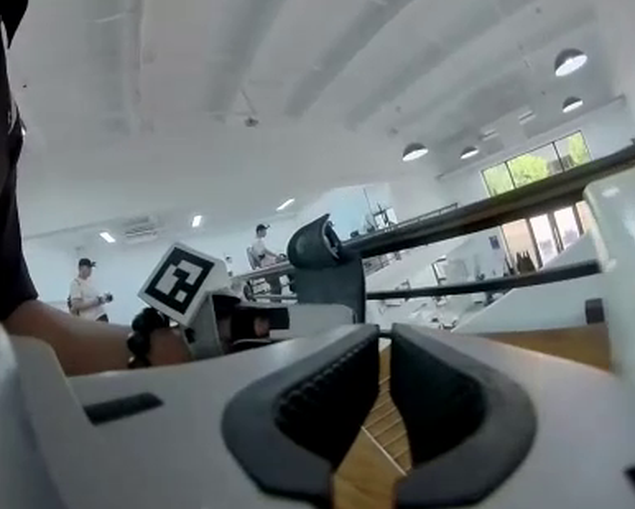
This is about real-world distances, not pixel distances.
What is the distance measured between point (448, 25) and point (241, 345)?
4.33 metres

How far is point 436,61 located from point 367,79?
49.15 inches

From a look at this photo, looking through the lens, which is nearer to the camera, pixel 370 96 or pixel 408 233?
pixel 408 233

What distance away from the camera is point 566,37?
1.79 meters

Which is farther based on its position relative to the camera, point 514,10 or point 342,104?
point 342,104

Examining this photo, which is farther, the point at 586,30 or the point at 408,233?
the point at 586,30

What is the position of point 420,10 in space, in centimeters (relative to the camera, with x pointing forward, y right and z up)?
(205.0, 115.7, 313.6)

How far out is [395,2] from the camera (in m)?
1.96

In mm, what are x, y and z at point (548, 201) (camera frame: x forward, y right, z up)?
(371, 484, 91)

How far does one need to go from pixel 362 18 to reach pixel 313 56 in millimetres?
896

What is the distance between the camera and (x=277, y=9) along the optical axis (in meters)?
1.90

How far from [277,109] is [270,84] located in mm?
696

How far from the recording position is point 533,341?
348 mm

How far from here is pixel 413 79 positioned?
133.33 inches

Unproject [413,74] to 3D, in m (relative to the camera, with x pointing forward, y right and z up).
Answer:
(3.319, 1.538, 3.081)

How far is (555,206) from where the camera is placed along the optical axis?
36.6cm

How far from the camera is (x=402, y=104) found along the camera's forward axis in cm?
413.7

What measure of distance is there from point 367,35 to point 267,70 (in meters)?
1.50

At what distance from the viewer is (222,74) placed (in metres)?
2.84

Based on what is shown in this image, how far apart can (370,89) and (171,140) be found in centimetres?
353.0

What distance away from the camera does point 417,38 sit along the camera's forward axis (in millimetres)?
2593
